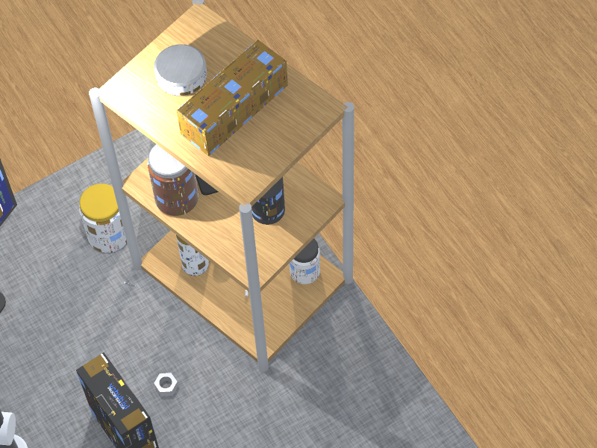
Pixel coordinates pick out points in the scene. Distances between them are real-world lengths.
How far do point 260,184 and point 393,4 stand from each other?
2.151 m

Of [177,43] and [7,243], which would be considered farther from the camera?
[7,243]

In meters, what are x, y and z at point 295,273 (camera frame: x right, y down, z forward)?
(-0.005, 0.096, 3.009)

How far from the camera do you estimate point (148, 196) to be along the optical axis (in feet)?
9.203

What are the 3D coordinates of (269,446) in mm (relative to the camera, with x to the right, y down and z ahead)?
(-54, 415, 2895)

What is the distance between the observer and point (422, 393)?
9.642 feet

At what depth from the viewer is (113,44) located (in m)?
4.466

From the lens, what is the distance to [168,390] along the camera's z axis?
9.626ft

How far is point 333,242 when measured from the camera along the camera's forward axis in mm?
4125

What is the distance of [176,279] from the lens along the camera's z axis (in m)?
3.056

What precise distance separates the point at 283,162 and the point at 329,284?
60.5cm

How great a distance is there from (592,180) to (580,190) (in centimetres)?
4.6

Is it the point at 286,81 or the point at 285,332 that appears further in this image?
the point at 285,332

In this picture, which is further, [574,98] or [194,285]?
[574,98]

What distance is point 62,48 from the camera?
4.463 m

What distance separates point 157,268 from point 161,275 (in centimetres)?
1.9

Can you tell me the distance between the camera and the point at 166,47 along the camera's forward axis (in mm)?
2602
